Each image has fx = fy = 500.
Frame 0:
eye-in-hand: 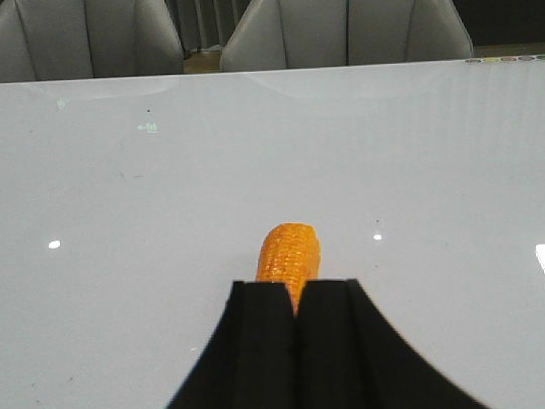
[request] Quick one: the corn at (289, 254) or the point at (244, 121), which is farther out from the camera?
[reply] point at (244, 121)
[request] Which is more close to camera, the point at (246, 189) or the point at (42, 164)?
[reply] point at (246, 189)
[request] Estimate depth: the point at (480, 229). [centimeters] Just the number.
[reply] 42.2
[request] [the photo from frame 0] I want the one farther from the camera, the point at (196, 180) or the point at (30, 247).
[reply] point at (196, 180)
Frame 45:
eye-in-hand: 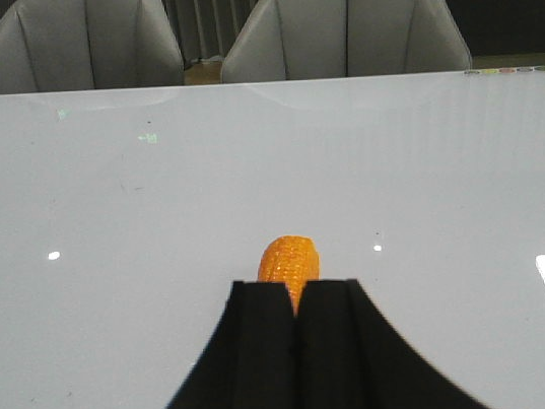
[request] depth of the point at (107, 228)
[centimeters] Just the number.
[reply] 50.3
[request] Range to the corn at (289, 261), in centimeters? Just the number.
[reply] 35.3
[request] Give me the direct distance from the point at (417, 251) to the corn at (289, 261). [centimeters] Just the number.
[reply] 13.1
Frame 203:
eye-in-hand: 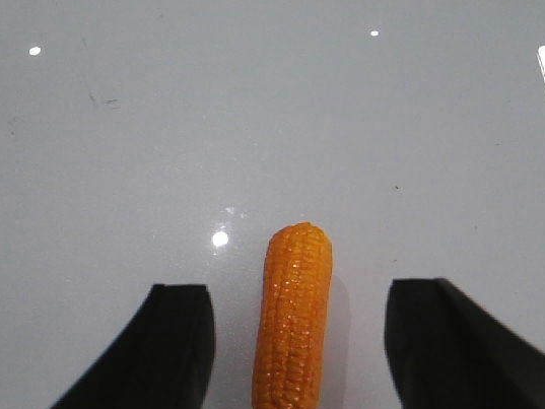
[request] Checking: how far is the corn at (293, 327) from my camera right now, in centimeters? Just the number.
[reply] 29.2
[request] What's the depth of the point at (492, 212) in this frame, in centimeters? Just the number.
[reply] 36.9
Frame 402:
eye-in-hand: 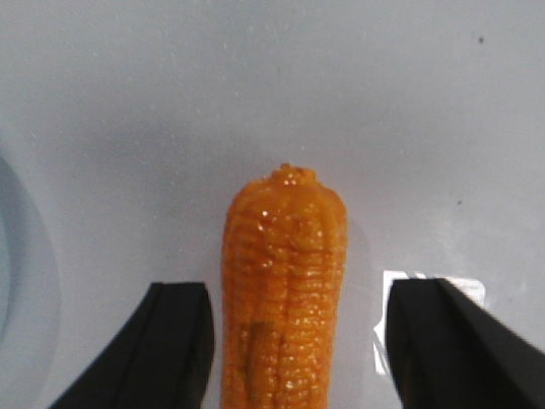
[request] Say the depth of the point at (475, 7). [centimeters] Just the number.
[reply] 18.8
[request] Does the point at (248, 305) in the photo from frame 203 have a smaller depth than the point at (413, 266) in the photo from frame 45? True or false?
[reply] True.
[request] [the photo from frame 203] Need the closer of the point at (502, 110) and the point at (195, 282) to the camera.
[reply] point at (195, 282)
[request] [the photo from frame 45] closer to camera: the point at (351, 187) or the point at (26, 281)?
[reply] point at (26, 281)
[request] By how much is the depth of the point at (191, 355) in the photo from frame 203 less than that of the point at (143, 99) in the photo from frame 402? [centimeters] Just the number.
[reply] 11.4
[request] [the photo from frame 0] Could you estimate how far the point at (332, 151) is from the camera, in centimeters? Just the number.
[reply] 58.0
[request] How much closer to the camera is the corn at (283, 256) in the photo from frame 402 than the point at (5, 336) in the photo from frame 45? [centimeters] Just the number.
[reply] 22.1
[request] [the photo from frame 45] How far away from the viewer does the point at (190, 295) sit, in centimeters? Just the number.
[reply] 40.3
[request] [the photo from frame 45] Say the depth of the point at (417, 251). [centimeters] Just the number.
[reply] 42.3
